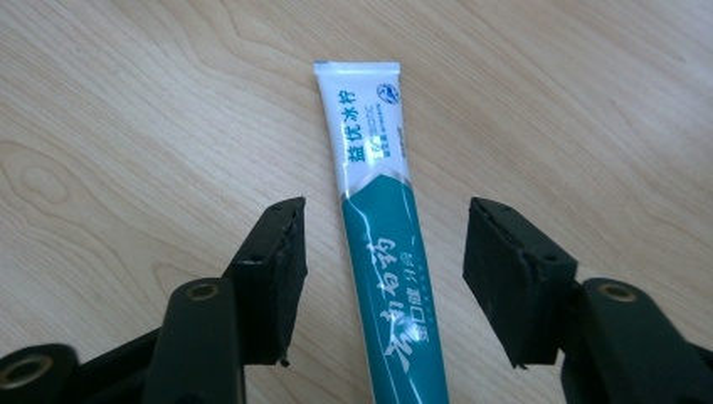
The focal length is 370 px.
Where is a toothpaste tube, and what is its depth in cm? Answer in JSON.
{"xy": [357, 85], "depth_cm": 18.4}
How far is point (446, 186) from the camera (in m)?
0.19
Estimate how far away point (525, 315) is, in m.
0.07
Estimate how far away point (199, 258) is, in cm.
17.0
